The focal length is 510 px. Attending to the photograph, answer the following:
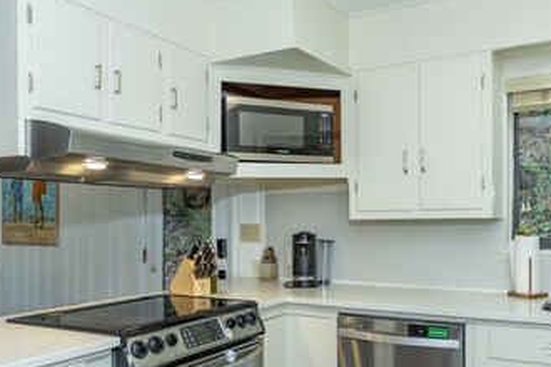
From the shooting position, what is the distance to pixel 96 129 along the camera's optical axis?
88.0 inches

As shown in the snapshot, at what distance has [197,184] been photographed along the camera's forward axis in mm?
2813

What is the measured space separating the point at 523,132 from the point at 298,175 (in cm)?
131

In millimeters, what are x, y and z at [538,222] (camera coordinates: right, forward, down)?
(1471, 2661, 217)

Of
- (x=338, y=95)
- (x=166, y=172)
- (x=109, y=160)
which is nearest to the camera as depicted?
(x=109, y=160)

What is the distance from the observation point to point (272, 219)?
3.52 m

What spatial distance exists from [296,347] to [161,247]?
61.6 inches

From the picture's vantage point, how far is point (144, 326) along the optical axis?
1.83 meters

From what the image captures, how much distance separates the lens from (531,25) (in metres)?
2.42

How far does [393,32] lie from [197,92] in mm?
1117

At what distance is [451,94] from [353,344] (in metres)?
1.39

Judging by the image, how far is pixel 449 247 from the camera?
2.81 m

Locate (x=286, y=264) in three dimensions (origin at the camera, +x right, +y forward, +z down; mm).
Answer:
(84, 3438, 561)

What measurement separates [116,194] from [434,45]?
8.73 ft

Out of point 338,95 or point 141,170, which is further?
point 338,95

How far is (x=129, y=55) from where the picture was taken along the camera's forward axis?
240 cm

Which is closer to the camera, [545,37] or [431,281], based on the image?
[545,37]

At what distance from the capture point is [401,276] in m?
2.96

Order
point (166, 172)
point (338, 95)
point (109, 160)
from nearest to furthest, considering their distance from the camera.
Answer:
point (109, 160) → point (166, 172) → point (338, 95)

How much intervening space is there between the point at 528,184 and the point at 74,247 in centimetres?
362

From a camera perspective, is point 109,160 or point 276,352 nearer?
point 109,160

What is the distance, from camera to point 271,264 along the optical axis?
341 cm

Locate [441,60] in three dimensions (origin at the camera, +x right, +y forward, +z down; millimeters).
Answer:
(889, 2669, -646)
